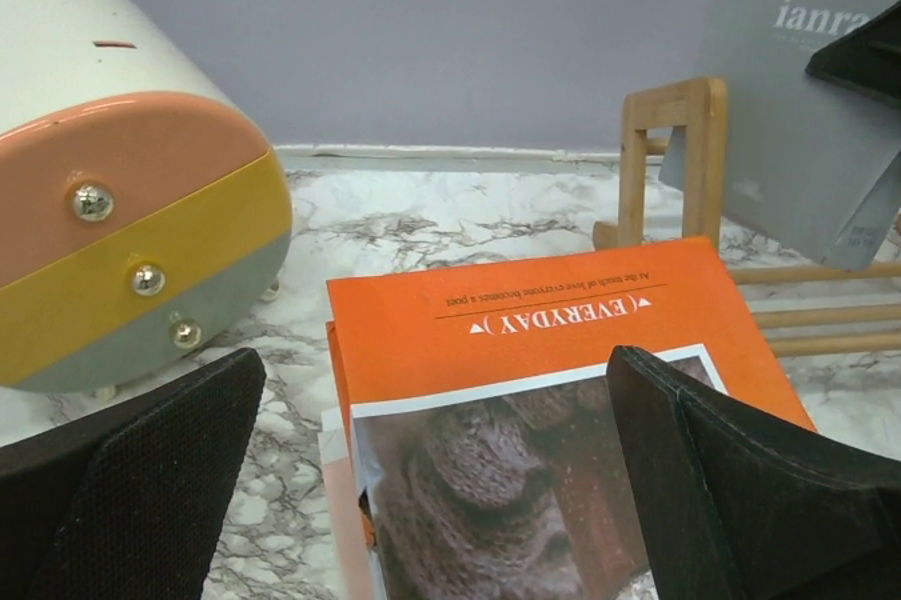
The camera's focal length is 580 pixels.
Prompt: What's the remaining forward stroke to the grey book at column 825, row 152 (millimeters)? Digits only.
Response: 184

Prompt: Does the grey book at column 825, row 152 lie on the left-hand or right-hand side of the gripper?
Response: right

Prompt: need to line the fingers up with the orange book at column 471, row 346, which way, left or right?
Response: right

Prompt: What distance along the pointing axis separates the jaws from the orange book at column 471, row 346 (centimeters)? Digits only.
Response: 3.9

